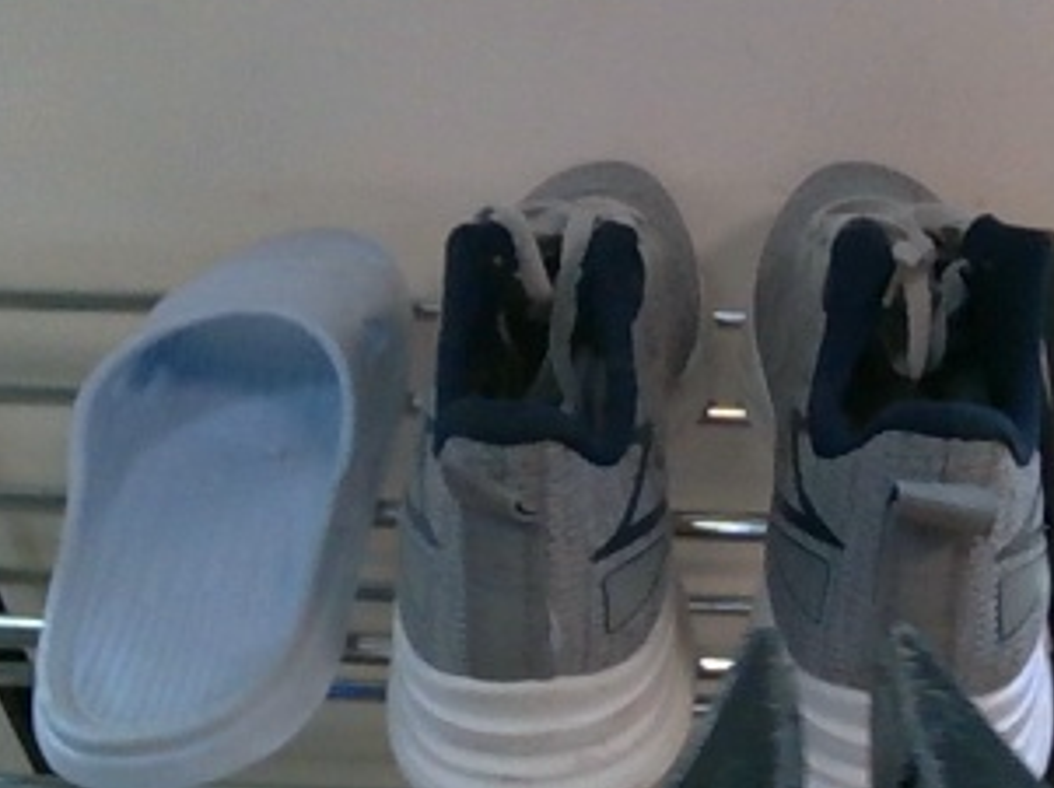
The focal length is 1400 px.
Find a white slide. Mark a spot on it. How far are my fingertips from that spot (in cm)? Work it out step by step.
Where the fingertips would meet: pixel (828, 670), depth ≈ 10.0 cm
White slide: pixel (232, 429), depth ≈ 46.5 cm
Ahead = object depth - fingertip depth = 46.5 - 10.0 = 36.5 cm
Right of the fingertips ≈ -17.0 cm
Down from the fingertips ≈ 0.2 cm
Distance = √(ahead² + right² + down²) = √(36.5² + (-17.0)² + 0.2²) = 40.3 cm
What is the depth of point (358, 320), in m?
0.47
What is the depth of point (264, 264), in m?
0.48
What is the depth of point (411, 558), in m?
0.33
